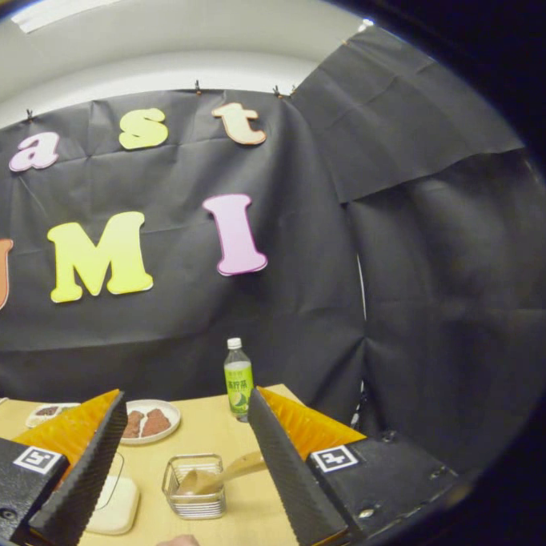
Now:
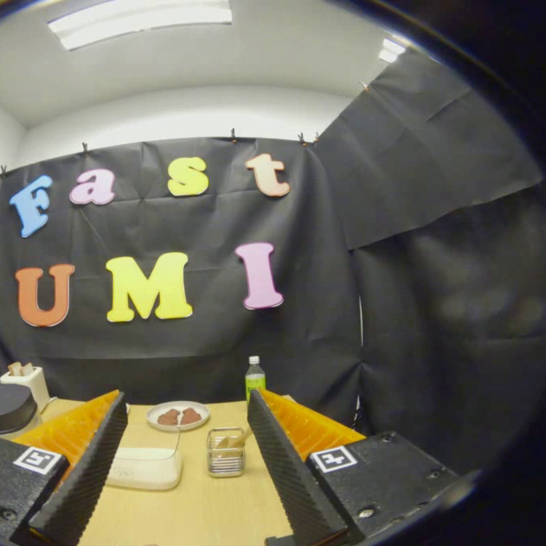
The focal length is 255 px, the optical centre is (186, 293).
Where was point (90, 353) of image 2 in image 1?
[36, 343]
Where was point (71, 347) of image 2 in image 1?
[17, 338]
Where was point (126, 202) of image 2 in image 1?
[70, 162]
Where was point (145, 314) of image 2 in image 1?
[95, 289]
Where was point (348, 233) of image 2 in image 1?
[339, 184]
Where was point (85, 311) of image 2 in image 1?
[27, 292]
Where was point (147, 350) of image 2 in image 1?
[103, 335]
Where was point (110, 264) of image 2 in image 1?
[52, 233]
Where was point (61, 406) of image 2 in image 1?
[14, 408]
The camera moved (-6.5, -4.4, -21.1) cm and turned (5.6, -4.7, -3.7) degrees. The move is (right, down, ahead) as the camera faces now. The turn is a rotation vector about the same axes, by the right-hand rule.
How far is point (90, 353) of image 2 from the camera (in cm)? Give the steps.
In image 1: (36, 343)
Lens distortion: too large to triangulate
Depth ≈ 99.1 cm
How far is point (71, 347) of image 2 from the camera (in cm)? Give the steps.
In image 1: (17, 338)
Lens distortion: too large to triangulate
Depth ≈ 99.0 cm
